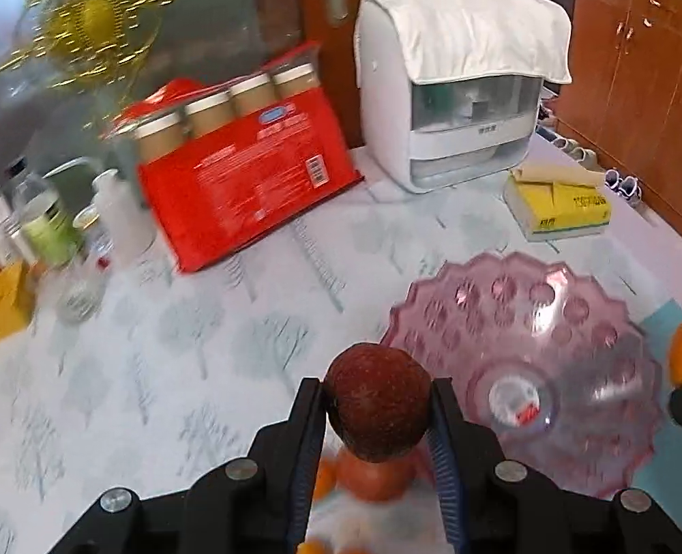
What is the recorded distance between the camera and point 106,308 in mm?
509

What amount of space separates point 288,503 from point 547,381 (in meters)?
0.392

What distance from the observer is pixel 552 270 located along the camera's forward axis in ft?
1.339

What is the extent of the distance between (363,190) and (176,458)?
450mm

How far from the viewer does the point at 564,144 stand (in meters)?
1.944

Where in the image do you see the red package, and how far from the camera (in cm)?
(241, 179), 50.5 cm

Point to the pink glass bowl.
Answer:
(515, 348)

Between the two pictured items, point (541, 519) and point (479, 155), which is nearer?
point (541, 519)

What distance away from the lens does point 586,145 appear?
1.947 meters

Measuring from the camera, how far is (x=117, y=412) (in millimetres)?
404

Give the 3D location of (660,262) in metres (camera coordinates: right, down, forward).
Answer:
(0.465, -0.024, 0.483)

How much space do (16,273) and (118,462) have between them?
0.365 metres

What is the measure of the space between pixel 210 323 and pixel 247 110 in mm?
270

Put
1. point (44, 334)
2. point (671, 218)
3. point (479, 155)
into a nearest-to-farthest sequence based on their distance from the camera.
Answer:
point (44, 334), point (479, 155), point (671, 218)

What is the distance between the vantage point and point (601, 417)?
1.078 feet

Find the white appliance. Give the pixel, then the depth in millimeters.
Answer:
(459, 95), 502 millimeters

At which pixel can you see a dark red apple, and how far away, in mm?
(378,400), 109 mm

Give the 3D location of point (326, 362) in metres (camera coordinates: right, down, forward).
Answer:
(-0.016, 0.090, 0.435)

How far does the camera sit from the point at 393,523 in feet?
1.037

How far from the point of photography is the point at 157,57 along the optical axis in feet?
1.704

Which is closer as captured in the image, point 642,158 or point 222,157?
point 222,157
